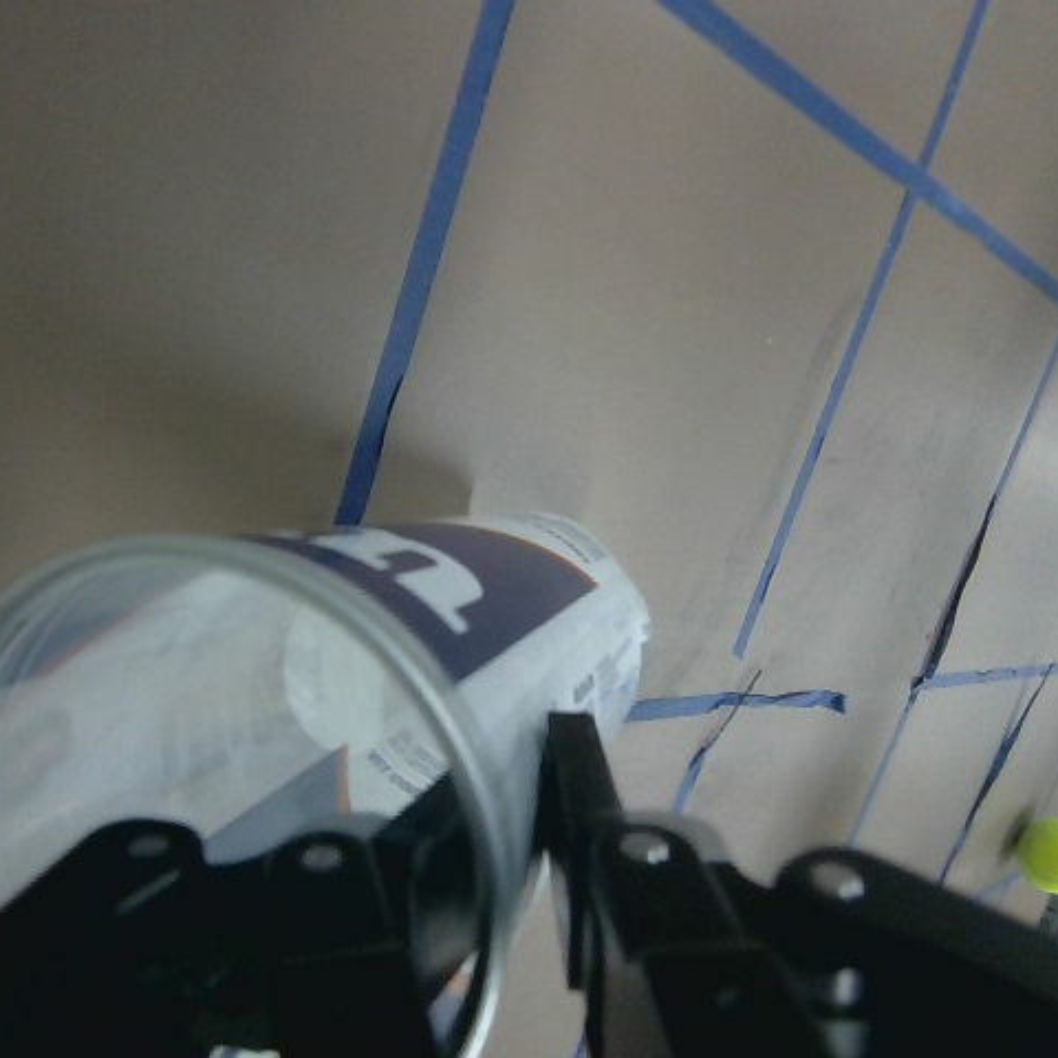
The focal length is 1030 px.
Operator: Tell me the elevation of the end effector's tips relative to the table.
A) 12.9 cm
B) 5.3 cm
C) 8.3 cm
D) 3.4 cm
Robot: A) 12.9 cm
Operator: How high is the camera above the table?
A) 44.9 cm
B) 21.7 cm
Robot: B) 21.7 cm
